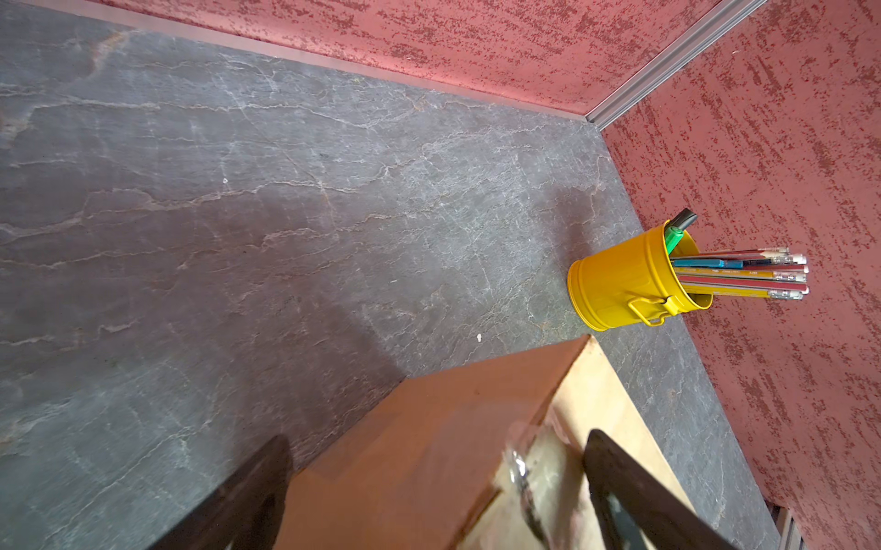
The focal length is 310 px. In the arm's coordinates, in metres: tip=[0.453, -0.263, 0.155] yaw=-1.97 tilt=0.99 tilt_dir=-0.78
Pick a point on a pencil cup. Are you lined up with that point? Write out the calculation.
Pencil cup: pixel (625, 289)
Spot straight below the gripper: (326, 437)
Offset right in the image ≈ 0.282 m
Offset up in the image ≈ 0.131 m
Image right, in the arm's axes = (cos(yaw), sin(yaw)) = (cos(-1.97), sin(-1.97)) = (-0.389, -0.921)
Image up, in the arm's axes = (-sin(yaw), cos(yaw)) = (0.921, -0.389)
Move = offset right · image right + offset up · image up = 0.282 · (-0.389, -0.921) + 0.131 · (0.921, -0.389) = (0.011, -0.311) m
New position = tip + move = (0.453, -0.263) + (0.011, -0.311) = (0.464, -0.574) m
Length of the move = √(0.011² + (-0.311)²) = 0.311 m
Lined up (within 0.02 m)? 0.311 ≥ 0.02, so no
